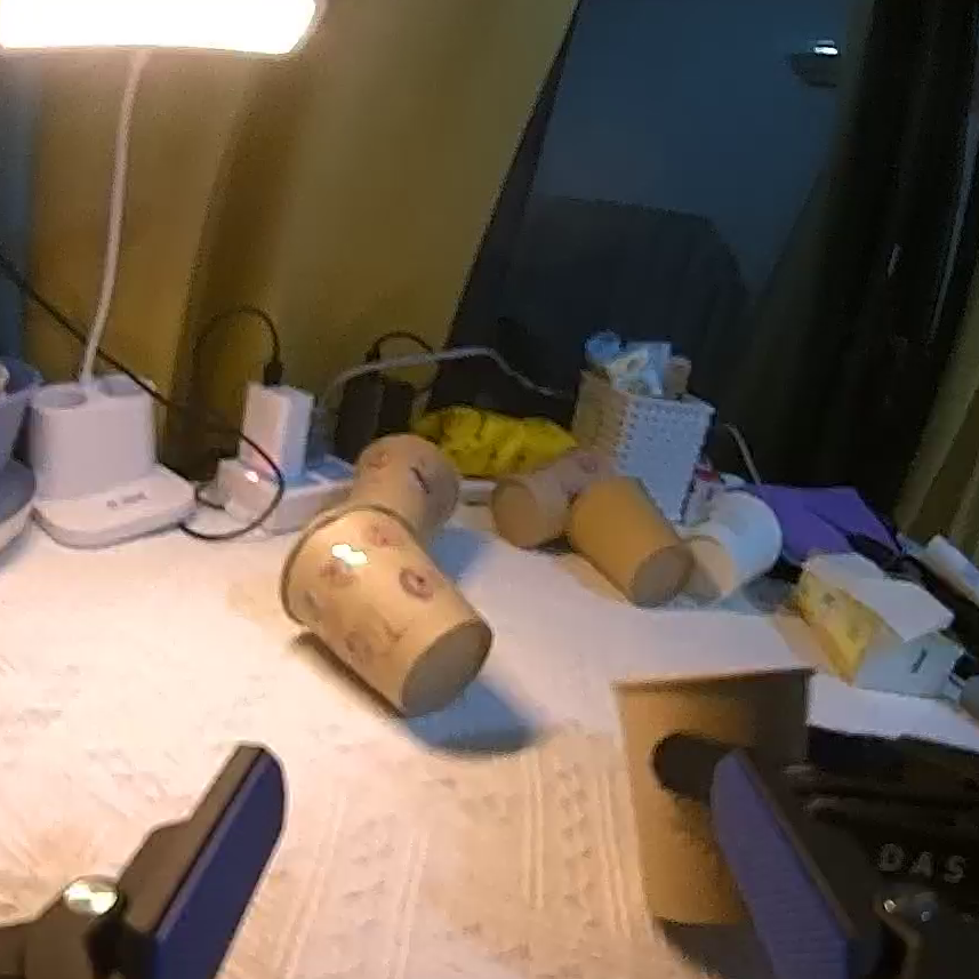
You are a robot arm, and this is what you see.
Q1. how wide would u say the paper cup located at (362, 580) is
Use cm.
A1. 6.0

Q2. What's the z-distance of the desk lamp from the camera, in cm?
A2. 39.4

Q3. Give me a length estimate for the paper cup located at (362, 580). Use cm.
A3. 10.1

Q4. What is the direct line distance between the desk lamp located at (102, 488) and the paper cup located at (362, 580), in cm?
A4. 22.3

